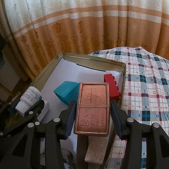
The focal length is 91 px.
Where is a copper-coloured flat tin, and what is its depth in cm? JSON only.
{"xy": [93, 107], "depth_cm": 10.8}
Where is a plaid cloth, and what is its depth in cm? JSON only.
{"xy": [158, 95], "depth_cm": 18.8}
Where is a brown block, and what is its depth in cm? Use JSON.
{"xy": [97, 150], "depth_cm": 9.5}
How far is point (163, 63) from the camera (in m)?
0.257
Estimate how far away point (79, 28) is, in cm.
45.3
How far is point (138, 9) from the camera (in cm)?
30.6
